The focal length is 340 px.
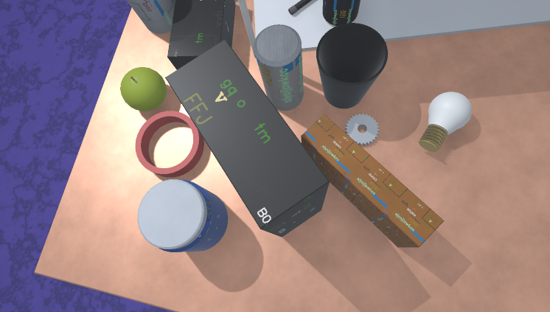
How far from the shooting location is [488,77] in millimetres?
479

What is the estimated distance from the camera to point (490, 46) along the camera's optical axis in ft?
1.61

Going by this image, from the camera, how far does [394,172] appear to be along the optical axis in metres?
0.46

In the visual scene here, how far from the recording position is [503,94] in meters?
0.47

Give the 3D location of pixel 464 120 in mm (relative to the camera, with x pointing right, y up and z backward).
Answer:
(233, 44, -428)

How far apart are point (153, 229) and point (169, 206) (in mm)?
29

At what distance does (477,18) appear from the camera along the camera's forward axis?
0.50 m

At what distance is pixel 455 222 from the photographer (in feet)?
1.43

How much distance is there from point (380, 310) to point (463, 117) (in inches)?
10.02

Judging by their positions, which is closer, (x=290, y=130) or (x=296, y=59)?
(x=290, y=130)

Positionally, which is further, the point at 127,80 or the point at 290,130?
the point at 127,80

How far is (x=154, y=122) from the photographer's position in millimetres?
488

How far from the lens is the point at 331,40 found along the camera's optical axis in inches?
16.73

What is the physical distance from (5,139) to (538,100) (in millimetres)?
1947

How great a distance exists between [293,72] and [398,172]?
0.20 m

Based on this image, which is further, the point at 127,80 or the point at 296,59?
the point at 127,80

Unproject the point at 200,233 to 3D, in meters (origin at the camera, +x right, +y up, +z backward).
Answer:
(-0.081, -0.083, -0.370)
